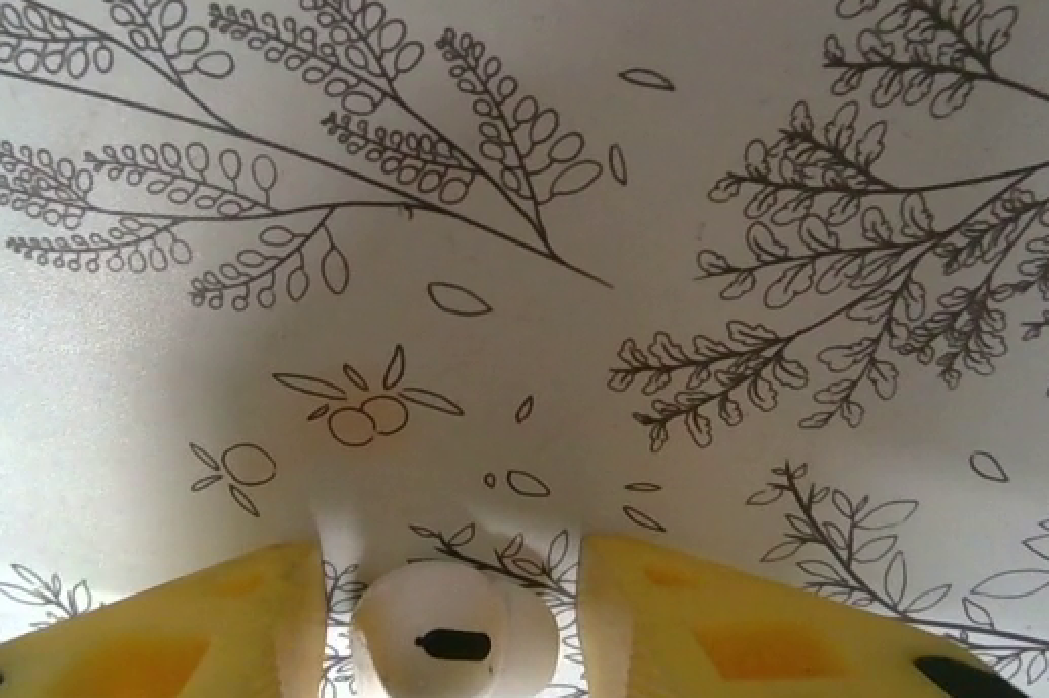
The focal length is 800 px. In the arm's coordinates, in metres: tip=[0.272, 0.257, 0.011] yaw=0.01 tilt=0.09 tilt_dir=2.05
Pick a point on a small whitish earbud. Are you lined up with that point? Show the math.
Small whitish earbud: pixel (445, 636)
Where the gripper would land: (454, 577)
Offset right in the picture ~ -0.001 m
Offset up in the picture ~ 0.000 m
Picture right, in the arm's axes = (cos(yaw), sin(yaw)) = (cos(0.01), sin(0.01)) = (1.000, 0.010)
Picture up, in the arm's axes = (-sin(yaw), cos(yaw)) = (-0.010, 1.000)
Move = offset right * picture right + offset up * picture up = -0.001 * (1.000, 0.010) + 0.000 * (-0.010, 1.000) = (-0.001, 0.000) m
New position = tip + move = (0.272, 0.257) + (-0.001, 0.000) = (0.271, 0.257) m
Distance to move = sqrt((-0.001)**2 + 0.000**2) = 0.001 m
Lined up (within 0.02 m)? 0.001 < 0.02, so yes
